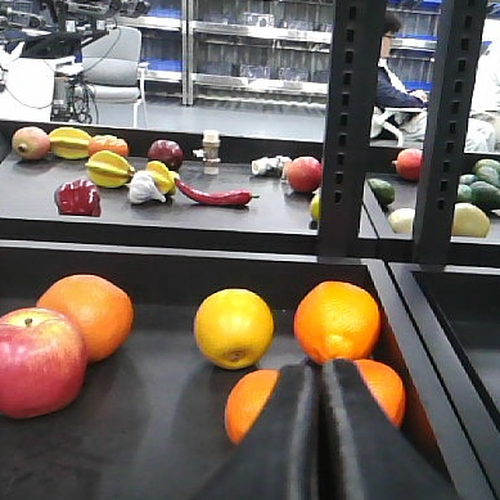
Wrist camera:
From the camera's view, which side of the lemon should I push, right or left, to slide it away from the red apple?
Left
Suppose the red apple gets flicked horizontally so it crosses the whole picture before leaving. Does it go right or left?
Right
